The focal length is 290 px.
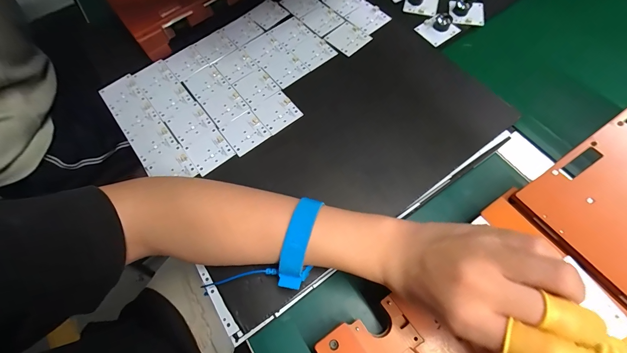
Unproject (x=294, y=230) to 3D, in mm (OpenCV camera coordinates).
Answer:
(-15, 43, 228)

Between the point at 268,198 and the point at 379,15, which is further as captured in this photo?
the point at 379,15

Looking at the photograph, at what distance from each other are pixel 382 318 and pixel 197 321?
1.022ft

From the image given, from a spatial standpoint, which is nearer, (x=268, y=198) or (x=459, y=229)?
(x=459, y=229)

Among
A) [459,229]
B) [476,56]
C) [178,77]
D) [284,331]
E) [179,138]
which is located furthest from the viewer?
[476,56]

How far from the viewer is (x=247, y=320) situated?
0.255m

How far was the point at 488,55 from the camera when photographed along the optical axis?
0.583 metres

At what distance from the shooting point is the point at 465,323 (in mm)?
161

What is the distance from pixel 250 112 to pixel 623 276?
0.379 m

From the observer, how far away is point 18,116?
0.405 metres

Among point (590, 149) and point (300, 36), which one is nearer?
point (590, 149)

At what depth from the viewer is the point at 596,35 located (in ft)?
1.737

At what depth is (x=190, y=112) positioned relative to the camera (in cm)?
34.2

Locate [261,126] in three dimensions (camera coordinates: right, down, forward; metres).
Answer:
(-0.060, -0.057, 0.330)

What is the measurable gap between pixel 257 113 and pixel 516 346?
30.1cm

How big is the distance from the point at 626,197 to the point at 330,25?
355 millimetres

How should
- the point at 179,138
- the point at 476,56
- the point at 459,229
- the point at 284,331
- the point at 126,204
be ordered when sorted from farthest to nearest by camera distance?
the point at 476,56, the point at 179,138, the point at 284,331, the point at 126,204, the point at 459,229

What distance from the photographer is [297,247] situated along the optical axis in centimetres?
22.9

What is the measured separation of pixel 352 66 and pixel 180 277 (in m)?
0.416

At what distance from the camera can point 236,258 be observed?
24.9cm

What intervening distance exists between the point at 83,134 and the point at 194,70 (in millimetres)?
298

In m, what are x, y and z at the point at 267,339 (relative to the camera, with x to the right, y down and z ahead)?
(-0.045, 0.157, 0.278)

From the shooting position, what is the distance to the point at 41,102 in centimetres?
44.4
